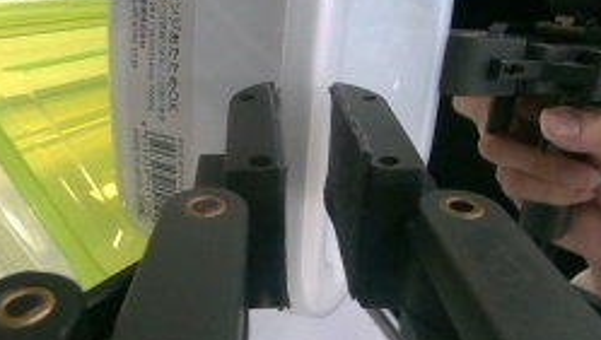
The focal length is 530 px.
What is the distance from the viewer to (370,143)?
0.09m

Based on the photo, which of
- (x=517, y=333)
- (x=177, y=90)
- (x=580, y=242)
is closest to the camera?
(x=517, y=333)

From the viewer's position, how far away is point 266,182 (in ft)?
0.27

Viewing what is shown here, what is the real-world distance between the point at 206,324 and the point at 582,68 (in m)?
0.24

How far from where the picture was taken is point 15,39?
0.544 ft

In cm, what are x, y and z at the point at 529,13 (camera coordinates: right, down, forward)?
(44.9, -30.9, 104.0)

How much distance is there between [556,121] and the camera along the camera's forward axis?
267 millimetres

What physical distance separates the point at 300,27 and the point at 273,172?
0.153 feet

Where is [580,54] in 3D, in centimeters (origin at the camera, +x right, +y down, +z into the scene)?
(12.8, -5.4, 24.6)

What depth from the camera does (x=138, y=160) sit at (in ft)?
0.51

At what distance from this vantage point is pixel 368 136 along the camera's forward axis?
0.09 m

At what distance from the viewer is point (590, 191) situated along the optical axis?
0.31 metres

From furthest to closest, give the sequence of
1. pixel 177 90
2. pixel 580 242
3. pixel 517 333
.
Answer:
pixel 580 242, pixel 177 90, pixel 517 333

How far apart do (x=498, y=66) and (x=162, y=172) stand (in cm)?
15.3

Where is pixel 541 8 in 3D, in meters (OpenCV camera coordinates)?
(0.468, -0.316, 1.032)

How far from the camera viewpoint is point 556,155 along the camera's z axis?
0.30 meters

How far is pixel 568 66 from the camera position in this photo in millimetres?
241

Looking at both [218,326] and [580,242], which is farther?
[580,242]

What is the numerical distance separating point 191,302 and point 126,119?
0.357 feet

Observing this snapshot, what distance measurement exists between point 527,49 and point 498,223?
195 millimetres

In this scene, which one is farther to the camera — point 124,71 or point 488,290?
point 124,71
